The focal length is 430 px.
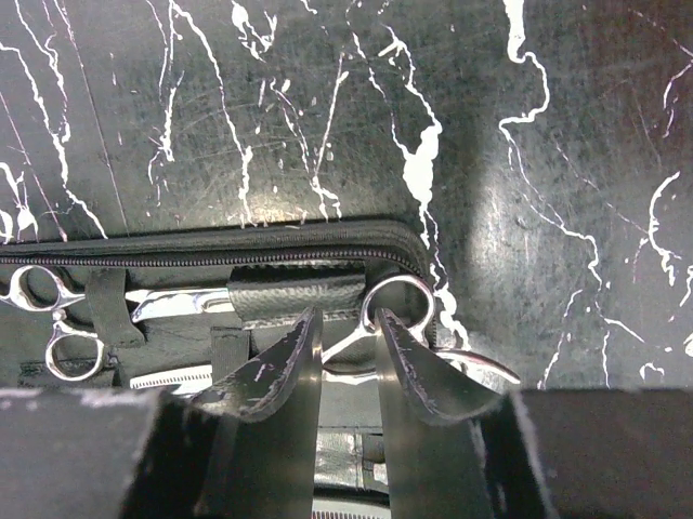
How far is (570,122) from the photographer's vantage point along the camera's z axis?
0.144 meters

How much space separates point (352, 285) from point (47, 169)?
0.140 metres

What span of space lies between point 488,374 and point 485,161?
3.37 inches

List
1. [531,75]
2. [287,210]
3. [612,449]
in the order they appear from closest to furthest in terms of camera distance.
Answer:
[612,449] < [531,75] < [287,210]

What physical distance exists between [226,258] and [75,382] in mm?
103

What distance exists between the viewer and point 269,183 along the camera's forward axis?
166 mm

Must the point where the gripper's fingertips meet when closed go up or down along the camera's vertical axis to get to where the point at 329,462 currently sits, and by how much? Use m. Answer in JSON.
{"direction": "down", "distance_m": 0.069}

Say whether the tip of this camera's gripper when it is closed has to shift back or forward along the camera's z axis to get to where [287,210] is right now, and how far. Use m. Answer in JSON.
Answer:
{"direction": "forward", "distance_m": 0.019}

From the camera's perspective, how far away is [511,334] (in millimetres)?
168

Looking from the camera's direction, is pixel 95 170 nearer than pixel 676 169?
No

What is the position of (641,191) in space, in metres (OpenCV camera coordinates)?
(0.102, -0.025, 0.147)

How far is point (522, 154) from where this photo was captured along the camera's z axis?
0.490 feet

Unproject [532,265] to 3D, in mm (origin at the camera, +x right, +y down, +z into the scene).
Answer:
(69, 1, 160)

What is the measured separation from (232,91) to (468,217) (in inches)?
3.95

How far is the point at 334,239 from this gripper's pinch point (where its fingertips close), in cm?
3.1

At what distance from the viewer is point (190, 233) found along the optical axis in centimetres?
17.3

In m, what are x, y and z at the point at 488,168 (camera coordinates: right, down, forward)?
(0.050, -0.035, 0.152)

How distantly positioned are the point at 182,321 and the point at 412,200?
0.109 meters

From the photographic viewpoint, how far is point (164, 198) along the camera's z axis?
17.4cm

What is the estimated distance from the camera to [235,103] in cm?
16.0

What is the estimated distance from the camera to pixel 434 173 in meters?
0.156

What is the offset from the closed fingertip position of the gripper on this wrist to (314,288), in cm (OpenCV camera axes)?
(-1.2, -1.0, 1.3)

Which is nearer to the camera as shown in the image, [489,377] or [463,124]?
[463,124]

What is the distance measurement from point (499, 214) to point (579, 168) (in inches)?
1.22

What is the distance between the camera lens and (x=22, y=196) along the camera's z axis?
184 mm

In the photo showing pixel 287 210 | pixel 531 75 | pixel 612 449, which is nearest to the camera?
pixel 612 449
